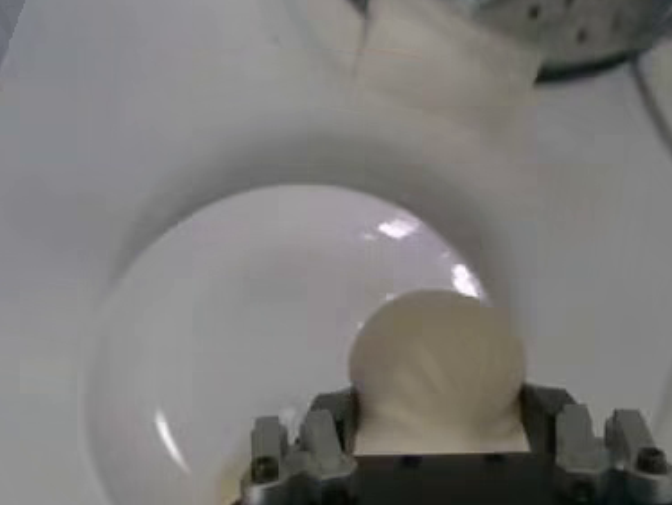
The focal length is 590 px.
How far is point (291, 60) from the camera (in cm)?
44.7
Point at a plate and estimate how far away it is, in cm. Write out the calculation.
Position in the image: (207, 347)
Edge pixels: (106, 495), (381, 202)
Apparent size = √((381 - 106)² + (495 - 202)²) = 402 px
Real size ≈ 29.0 cm
Distance from the camera = focal length · real size / apparent size = 590 · 29.0 / 402 = 42.6 cm
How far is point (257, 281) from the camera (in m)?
0.448
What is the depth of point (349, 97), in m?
0.461
